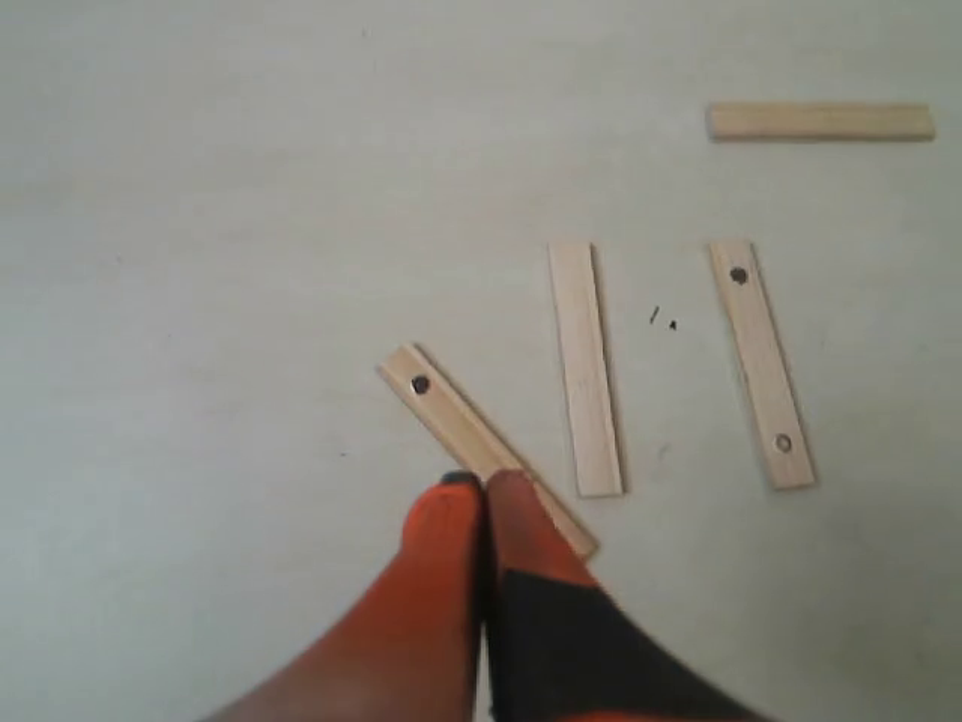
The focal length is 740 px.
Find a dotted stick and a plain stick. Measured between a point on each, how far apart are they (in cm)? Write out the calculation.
Dotted stick: at (762, 363), depth ≈ 31.9 cm
Plain stick: at (585, 369), depth ≈ 31.1 cm
Offset across the image ≈ 7.7 cm
Depth offset = 31.9 - 31.1 = 0.8 cm
Straight-line distance = √(offset across the image² + depth offset²) = √(7.7² + 0.8²) = 7.7 cm
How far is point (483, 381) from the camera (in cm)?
30.7
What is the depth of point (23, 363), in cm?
29.3
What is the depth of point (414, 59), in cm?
35.1
